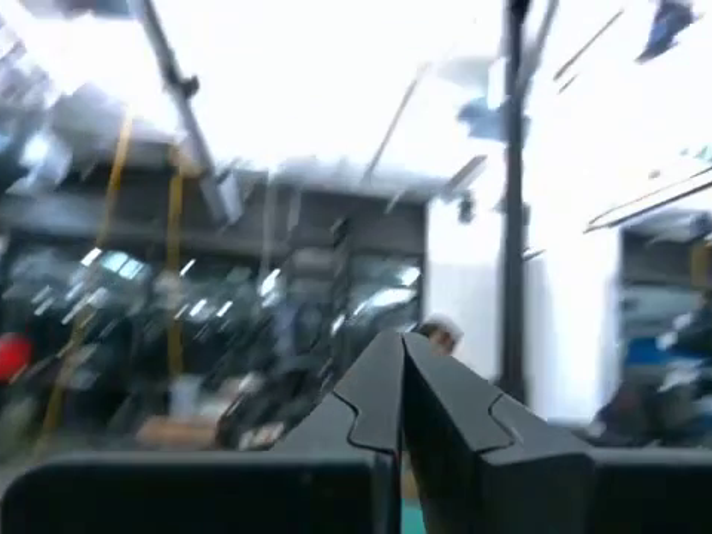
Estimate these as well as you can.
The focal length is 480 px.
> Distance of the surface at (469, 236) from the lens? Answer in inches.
around 177.5 in
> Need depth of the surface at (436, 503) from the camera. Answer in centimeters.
around 7.6 cm
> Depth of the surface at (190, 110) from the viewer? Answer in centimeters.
around 247.8 cm
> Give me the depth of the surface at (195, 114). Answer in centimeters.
around 254.8 cm
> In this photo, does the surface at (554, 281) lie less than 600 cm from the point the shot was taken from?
yes
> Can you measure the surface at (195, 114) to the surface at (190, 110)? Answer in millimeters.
around 70 mm
